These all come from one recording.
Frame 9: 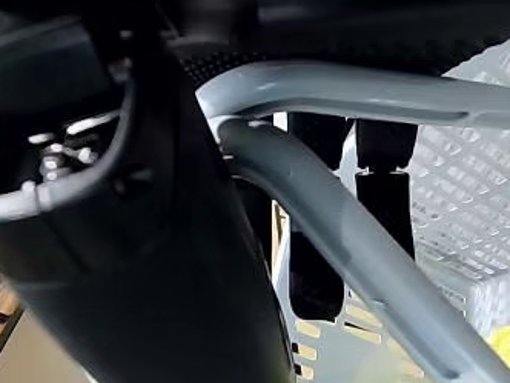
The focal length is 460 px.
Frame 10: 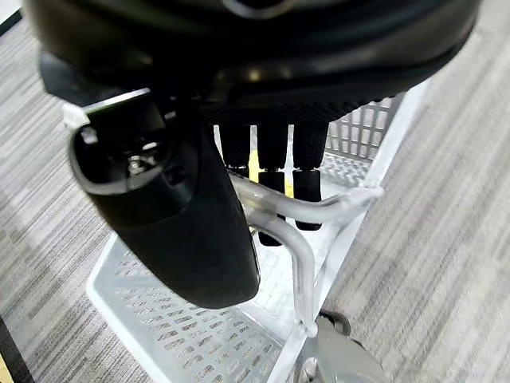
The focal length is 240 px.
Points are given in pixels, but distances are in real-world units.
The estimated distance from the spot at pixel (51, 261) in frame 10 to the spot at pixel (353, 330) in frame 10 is 91.8 cm.
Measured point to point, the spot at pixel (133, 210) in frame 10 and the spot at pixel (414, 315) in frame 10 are 63.4 cm apart.
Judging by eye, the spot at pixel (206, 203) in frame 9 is 6.3 cm from the camera.
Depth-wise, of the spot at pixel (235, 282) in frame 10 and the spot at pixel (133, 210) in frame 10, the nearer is the spot at pixel (133, 210) in frame 10.
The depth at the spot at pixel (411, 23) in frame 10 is 4.3 cm.
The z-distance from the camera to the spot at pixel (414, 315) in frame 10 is 51.1 cm.
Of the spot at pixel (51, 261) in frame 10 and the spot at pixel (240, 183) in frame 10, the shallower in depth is the spot at pixel (240, 183) in frame 10.
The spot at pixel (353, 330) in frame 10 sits 52.4 cm from the camera.
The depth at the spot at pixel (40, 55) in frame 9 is 5.4 cm.
